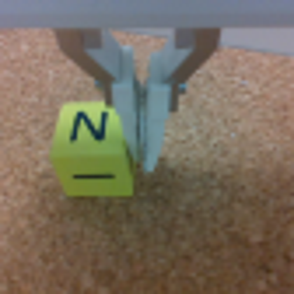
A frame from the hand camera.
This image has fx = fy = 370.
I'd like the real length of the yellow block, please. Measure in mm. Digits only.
45
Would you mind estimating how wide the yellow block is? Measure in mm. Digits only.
30
